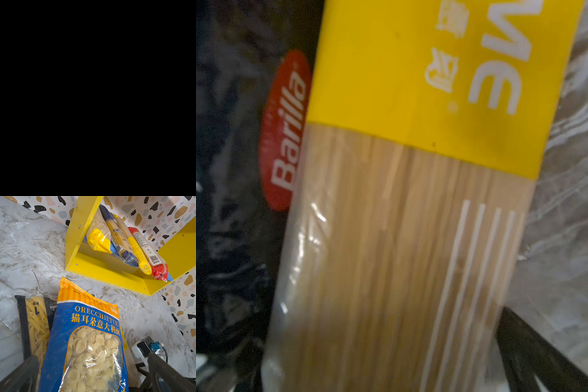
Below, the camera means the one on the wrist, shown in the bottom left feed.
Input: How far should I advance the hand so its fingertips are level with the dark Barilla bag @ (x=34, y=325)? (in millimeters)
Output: 119 millimeters more.
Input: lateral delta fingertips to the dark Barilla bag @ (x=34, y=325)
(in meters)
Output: 0.120 meters left, roughly.
